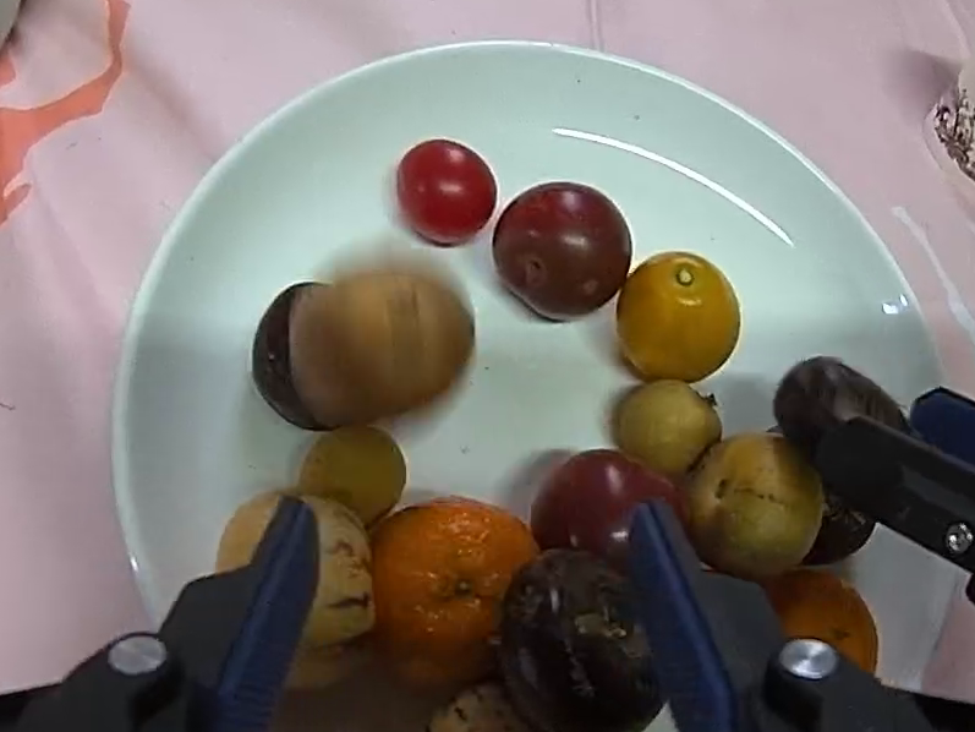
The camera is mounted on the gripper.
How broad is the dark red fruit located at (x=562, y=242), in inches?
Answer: ~1.5 inches
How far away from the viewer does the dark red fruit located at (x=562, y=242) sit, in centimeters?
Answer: ~20.7 centimeters
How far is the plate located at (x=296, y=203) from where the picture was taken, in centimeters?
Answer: ~21.7 centimeters
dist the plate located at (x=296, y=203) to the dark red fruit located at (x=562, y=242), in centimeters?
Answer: ~7.8 centimeters
